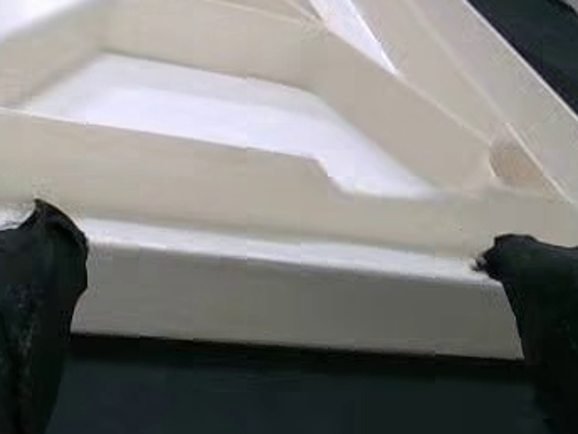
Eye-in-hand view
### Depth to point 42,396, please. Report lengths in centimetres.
8.1

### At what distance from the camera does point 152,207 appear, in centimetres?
18.4

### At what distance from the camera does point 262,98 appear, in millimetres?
275

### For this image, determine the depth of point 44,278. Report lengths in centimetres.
8.2

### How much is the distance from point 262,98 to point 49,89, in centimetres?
8.6

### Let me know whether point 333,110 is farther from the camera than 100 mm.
Yes

